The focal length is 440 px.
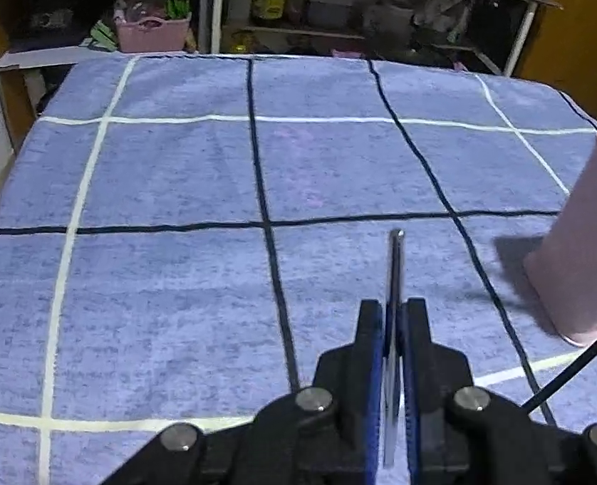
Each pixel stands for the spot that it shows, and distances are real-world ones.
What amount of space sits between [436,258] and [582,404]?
0.17 m

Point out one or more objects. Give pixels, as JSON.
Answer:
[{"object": "thin metal chopstick", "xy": [396, 273]}]

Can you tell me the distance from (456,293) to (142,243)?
242mm

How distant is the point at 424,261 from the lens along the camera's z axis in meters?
0.34

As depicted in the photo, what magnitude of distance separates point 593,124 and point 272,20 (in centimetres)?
119.4

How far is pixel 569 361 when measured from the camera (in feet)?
0.91

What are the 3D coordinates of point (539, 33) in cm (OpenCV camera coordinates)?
(85.9, -76.6, 129.0)

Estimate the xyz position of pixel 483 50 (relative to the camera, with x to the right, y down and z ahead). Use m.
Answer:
(0.703, -0.753, 1.483)

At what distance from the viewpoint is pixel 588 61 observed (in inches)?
55.34

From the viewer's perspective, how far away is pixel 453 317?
0.995 feet

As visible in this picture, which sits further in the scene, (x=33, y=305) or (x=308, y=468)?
(x=33, y=305)

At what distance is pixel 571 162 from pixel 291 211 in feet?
1.20

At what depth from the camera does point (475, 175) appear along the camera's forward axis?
41.7 cm

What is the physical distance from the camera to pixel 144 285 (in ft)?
0.98

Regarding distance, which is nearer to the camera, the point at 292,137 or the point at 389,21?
the point at 292,137

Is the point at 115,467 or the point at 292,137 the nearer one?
the point at 115,467

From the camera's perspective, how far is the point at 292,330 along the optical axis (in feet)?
0.95

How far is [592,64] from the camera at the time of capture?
55.68 inches
